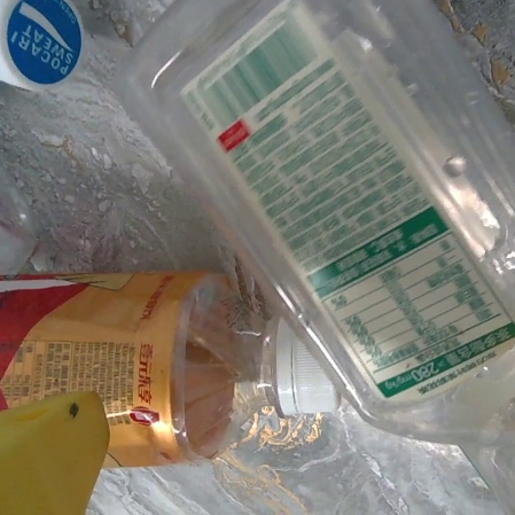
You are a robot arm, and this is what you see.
**If the green-and-white label at 356,217 is the target, which direction of camera turn would correct the aim, left or right?**
right

**If the green-and-white label at 356,217 were moved slightly leftward in the frame, would it get farther from the red-labelled bottle at 92,353 in the image?**
no

